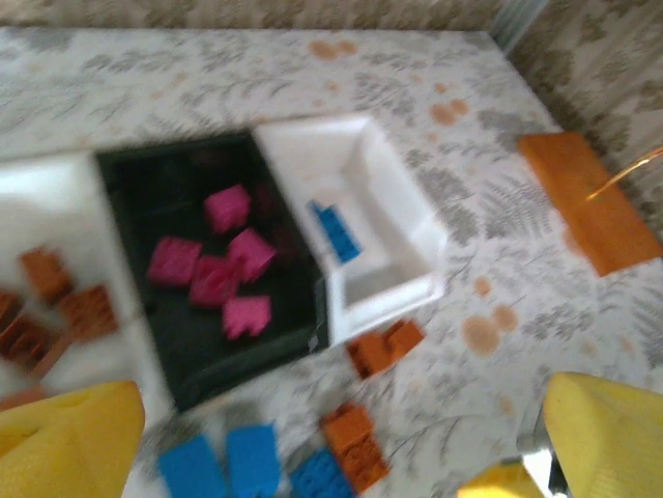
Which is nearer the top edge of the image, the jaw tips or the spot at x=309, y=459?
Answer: the jaw tips
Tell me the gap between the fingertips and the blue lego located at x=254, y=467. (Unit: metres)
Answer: about 0.202 metres
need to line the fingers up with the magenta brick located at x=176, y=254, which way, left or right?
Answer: left
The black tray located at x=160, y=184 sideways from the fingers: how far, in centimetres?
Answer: 14.1 centimetres left
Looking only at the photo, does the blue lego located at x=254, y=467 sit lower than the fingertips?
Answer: yes
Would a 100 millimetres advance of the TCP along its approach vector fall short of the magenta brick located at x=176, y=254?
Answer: yes
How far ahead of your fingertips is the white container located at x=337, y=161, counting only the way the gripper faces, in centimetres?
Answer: about 34.3 centimetres
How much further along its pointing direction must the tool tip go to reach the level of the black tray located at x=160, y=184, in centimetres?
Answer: about 23.9 centimetres
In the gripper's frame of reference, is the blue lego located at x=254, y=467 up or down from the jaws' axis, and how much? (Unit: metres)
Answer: 0.166 metres down
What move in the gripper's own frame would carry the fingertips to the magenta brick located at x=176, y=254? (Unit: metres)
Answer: 0.126 metres left, 0.069 metres down and 0.211 metres forward
